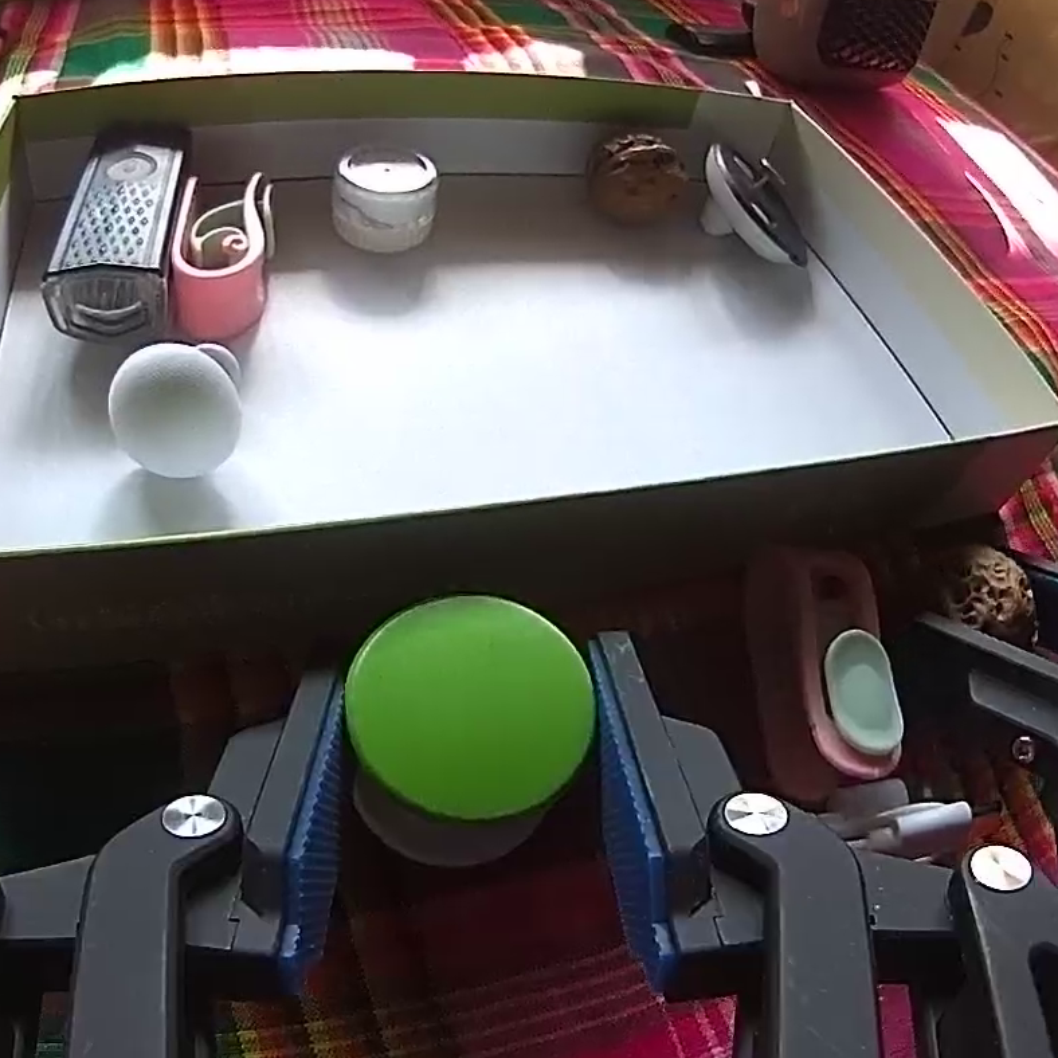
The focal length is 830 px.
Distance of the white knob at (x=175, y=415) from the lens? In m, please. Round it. 0.14
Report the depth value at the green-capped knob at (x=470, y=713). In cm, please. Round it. 10
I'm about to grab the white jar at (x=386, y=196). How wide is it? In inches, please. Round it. 1
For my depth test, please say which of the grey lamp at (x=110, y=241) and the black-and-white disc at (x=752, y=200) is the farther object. black-and-white disc
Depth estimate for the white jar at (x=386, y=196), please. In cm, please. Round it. 20
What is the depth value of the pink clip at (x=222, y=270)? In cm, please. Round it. 18
